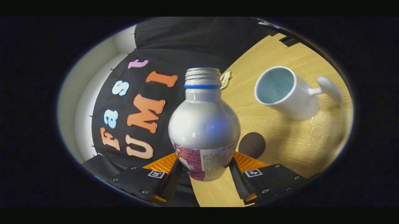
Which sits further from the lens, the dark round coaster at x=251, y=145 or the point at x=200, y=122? The dark round coaster at x=251, y=145
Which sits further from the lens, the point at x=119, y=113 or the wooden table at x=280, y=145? The point at x=119, y=113
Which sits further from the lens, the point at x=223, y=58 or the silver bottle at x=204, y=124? The point at x=223, y=58
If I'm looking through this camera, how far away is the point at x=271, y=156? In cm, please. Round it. 12 cm
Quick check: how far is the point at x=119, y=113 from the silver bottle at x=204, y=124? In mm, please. 827 mm
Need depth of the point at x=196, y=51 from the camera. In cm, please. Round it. 58 cm
